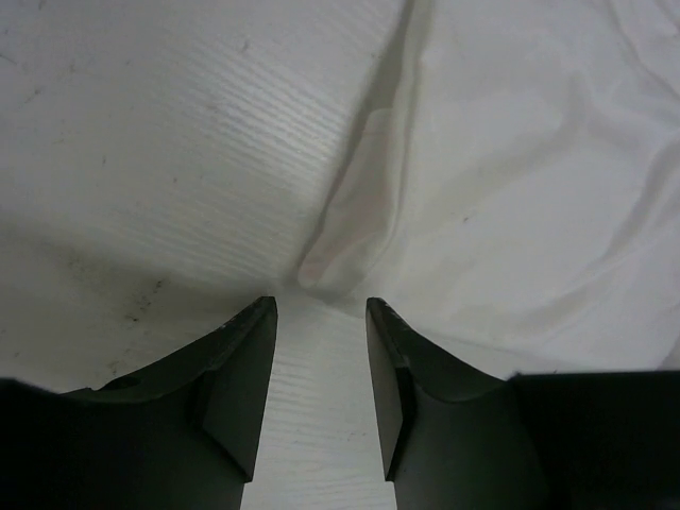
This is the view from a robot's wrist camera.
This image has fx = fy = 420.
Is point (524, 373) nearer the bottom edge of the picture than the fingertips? yes
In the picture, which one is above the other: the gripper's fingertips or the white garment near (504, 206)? the white garment near (504, 206)
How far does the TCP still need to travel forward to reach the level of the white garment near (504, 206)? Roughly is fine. roughly 7 cm
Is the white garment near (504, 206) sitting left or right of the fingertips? right
